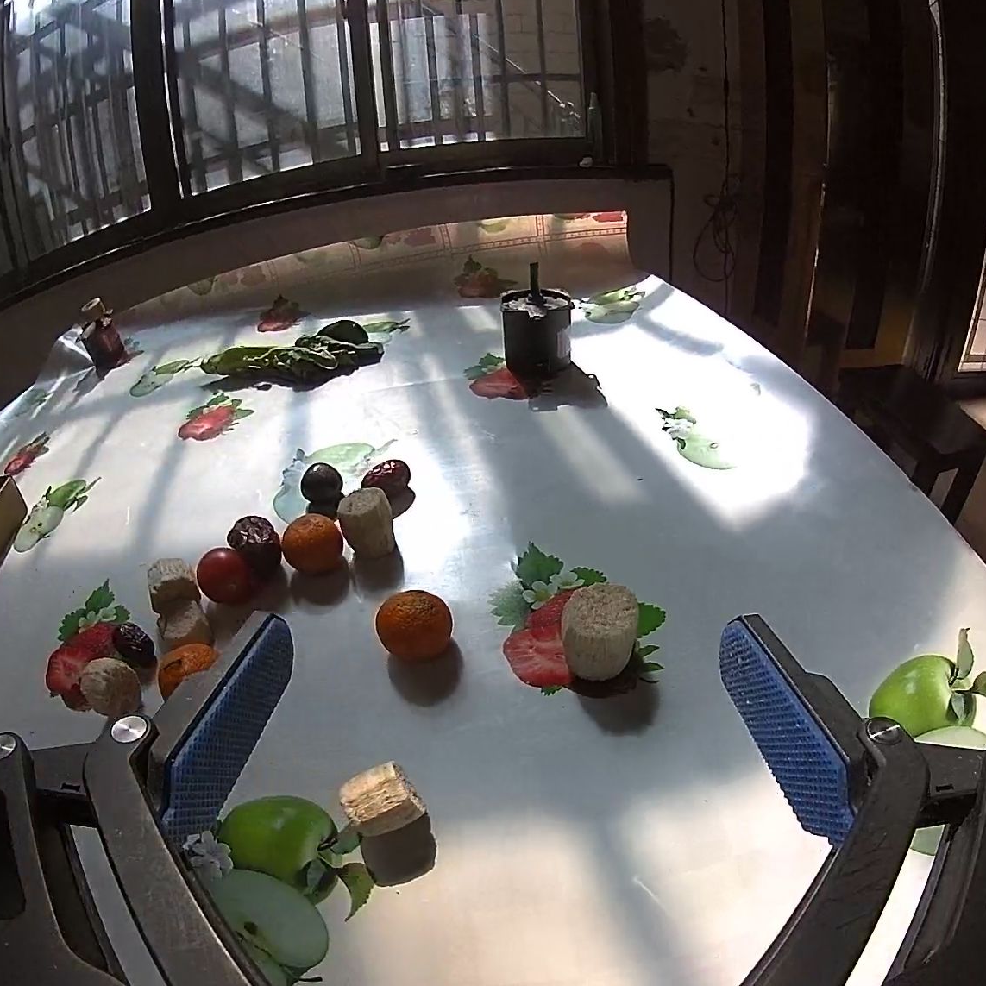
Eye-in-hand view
Dragging the mouse pointer from the orange at pixel 410,621 to the red tomato at pixel 222,574 in this image, which way would it move, right or left?
Answer:
Left
Which direction should a lid resting on the orange at pixel 410,621 be shifted in the image to cover the red tomato at pixel 222,574 instead, left or right?
Answer:
Left
